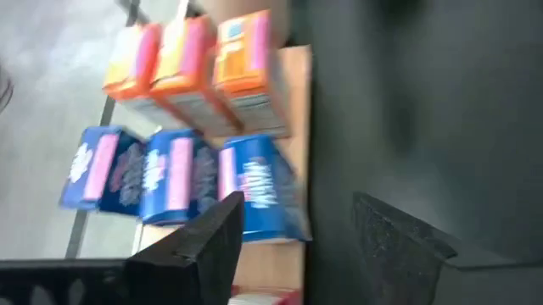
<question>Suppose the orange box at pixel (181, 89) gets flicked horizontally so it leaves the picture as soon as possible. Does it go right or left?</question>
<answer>Left.</answer>
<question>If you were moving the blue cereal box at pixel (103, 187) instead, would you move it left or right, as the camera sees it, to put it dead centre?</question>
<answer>Right.</answer>
